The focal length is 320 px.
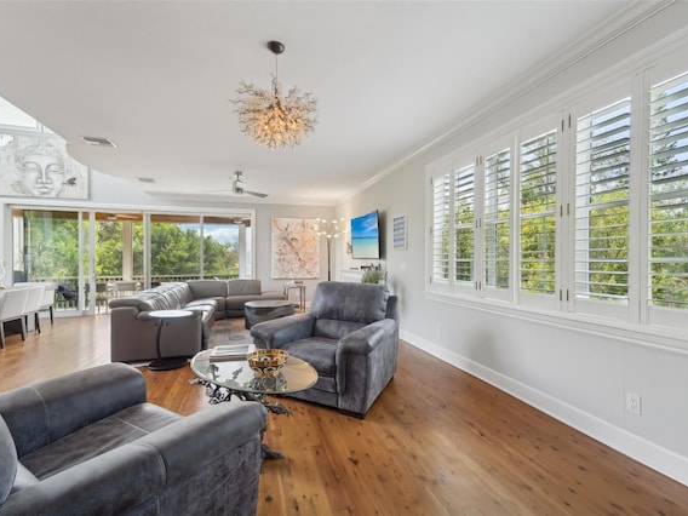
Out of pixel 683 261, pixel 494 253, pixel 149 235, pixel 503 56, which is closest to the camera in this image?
pixel 683 261

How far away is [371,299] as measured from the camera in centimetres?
323

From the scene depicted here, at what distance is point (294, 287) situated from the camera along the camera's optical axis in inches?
294

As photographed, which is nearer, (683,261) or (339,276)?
(683,261)

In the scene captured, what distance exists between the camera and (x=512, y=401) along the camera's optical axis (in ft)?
9.10

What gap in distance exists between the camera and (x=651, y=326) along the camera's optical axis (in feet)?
6.34

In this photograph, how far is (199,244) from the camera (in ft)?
24.5

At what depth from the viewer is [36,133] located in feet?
20.9

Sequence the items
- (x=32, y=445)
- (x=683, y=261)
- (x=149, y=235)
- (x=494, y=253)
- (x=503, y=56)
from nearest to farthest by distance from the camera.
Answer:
(x=32, y=445), (x=683, y=261), (x=503, y=56), (x=494, y=253), (x=149, y=235)

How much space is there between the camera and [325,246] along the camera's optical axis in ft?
27.6

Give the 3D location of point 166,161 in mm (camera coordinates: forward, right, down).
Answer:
(4804, -2681, -1452)

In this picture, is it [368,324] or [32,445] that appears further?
[368,324]

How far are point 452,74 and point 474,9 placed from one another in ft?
2.28

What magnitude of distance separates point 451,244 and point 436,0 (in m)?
2.36

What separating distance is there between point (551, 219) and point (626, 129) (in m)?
0.73

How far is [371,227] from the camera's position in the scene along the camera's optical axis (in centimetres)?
573

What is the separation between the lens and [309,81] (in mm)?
2663

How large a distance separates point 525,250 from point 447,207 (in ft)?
3.92

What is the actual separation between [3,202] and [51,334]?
322 centimetres

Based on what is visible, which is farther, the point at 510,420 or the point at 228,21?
the point at 510,420

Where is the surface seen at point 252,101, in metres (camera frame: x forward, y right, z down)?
(2.33, -0.67, -1.14)

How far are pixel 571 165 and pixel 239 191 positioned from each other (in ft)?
13.6

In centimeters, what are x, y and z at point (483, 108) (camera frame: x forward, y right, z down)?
(313, 134, -143)
